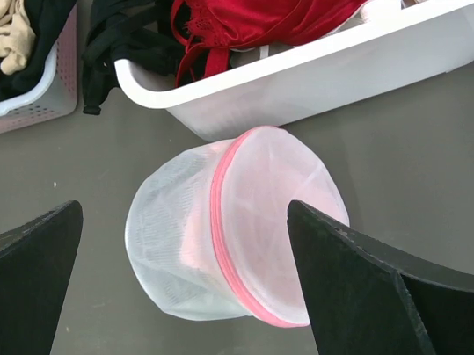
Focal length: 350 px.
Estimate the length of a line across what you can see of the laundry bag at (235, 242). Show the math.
True size ≈ 16.1 cm
Edges: (229, 318), (244, 134)
Apparent size = √((244 - 229)² + (318 - 134)²) = 185 px
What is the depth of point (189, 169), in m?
0.301
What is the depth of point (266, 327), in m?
0.335
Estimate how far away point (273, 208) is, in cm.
27.0
